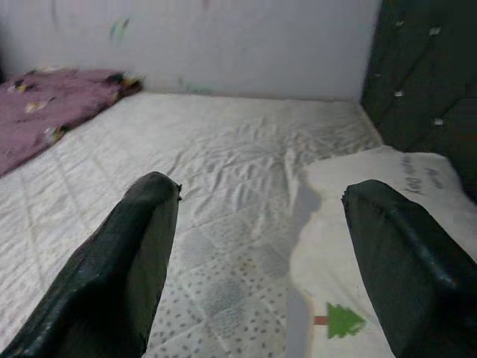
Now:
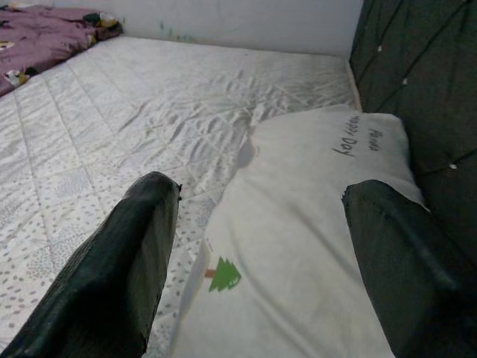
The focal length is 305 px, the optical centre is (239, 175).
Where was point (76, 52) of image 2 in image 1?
[102, 109]
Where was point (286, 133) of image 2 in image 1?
[347, 175]
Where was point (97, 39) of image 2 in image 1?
[120, 96]
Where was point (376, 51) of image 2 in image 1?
[396, 96]
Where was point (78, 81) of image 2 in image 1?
[111, 136]
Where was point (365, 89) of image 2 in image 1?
[388, 131]
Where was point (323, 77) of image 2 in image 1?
[341, 121]
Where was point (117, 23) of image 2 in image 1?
[137, 81]
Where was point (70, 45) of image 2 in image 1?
[98, 102]
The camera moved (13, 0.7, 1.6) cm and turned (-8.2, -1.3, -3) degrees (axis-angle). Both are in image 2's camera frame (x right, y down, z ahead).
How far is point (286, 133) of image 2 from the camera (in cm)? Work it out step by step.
Match in image 1: (347, 175)
Lens distortion: small
With the camera's turn undone = (347, 175) rotated by (8.2, 1.3, 3) degrees = (357, 137)
Disparity in x = 357 - 286 = 71 px
Pixels from centre = 357 - 239 = 118 px
Depth = (focal length · move right - pixels from centre · move ahead) / disparity = (305 · 13 - 118 · 1.6) / 71 = (3965 - 188.8) / 71 = 3776.2 / 71 = 53.2 cm
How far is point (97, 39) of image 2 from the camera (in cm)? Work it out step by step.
Match in image 1: (120, 96)
Lens distortion: small
With the camera's turn undone = (120, 96) rotated by (8.2, 1.3, 3) degrees = (128, 42)
Disparity in x = 128 - 97 = 31 px
Pixels from centre = 128 - 239 = -111 px
Depth = (focal length · move right - pixels from centre · move ahead) / disparity = (305 · 13 - (-111) · 1.6) / 31 = (3965 - (-177.6)) / 31 = 4142.6 / 31 = 133.6 cm
